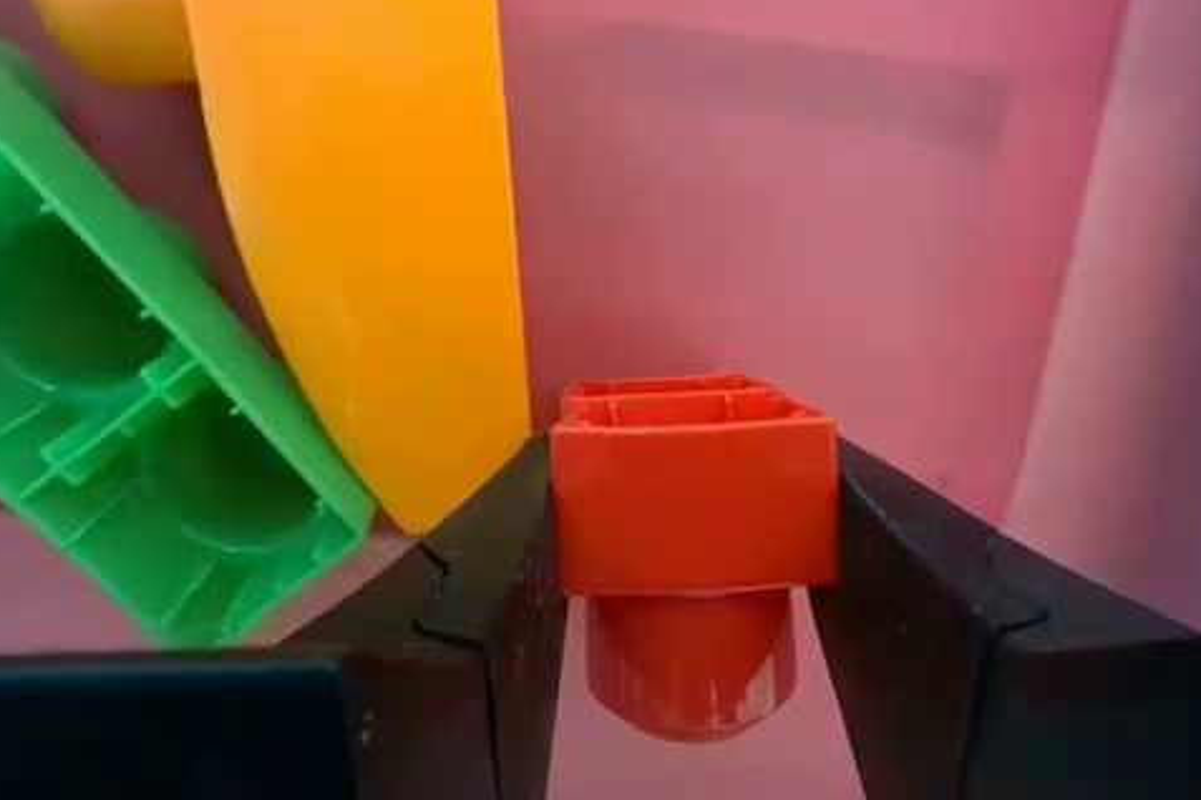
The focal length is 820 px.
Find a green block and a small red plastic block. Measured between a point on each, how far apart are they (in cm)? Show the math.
Green block: at (23, 310), depth ≈ 11.4 cm
Small red plastic block: at (693, 461), depth ≈ 8.6 cm
Offset in the image plane ≈ 9.3 cm
Depth offset = 11.4 − 8.6 = 2.8 cm
Straight-line distance = √(offset in the image plane² + depth offset²) = √(9.3² + 2.8²) = 9.7 cm
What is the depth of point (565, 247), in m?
0.147
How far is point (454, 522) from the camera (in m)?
0.079
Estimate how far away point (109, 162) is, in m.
0.134
